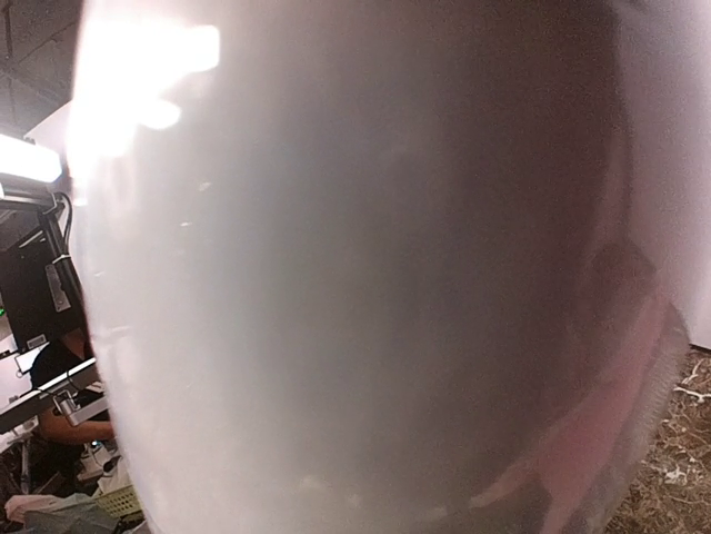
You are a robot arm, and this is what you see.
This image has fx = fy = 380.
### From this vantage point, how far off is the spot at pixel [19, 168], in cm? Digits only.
48.9

